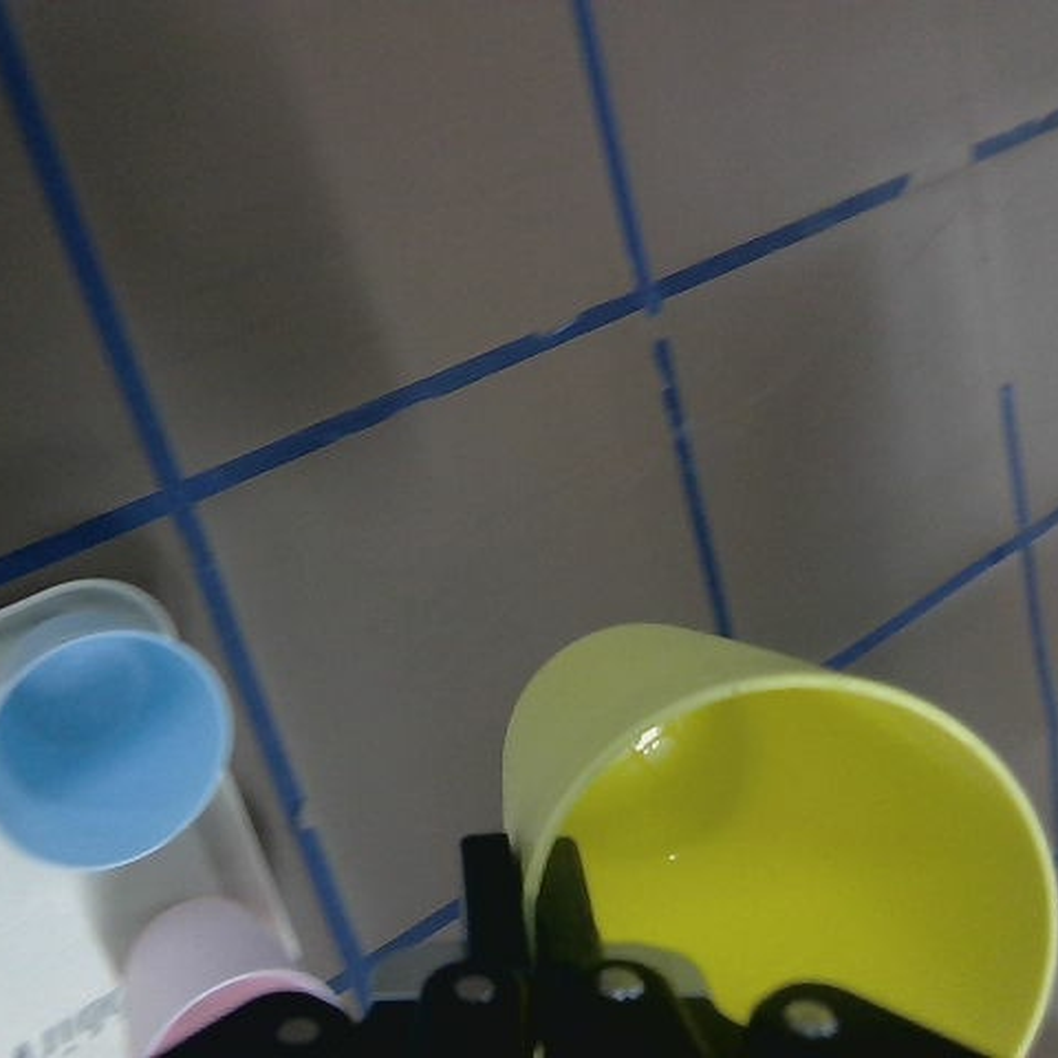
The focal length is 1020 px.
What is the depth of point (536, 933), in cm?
13.0
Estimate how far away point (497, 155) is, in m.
0.458
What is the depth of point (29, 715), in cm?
35.4
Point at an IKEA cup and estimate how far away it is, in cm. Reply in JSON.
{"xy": [781, 821], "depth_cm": 20.4}
